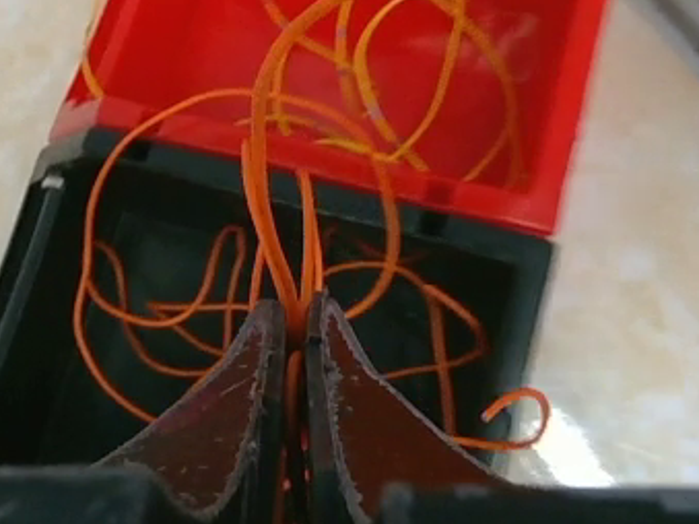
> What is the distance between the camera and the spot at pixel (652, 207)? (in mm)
~307 millimetres
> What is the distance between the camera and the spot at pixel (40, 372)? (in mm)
~276 millimetres
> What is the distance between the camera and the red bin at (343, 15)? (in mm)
~320 millimetres
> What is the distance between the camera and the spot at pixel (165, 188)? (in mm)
~256 millimetres
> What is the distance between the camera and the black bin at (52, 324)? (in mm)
~276 millimetres
